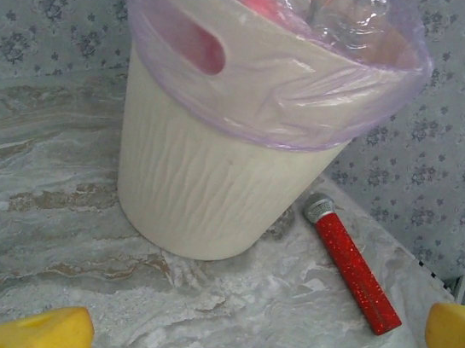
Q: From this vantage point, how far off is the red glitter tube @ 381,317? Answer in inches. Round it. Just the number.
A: 18
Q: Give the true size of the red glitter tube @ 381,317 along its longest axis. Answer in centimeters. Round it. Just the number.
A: 23
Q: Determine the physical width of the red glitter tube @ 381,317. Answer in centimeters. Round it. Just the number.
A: 4
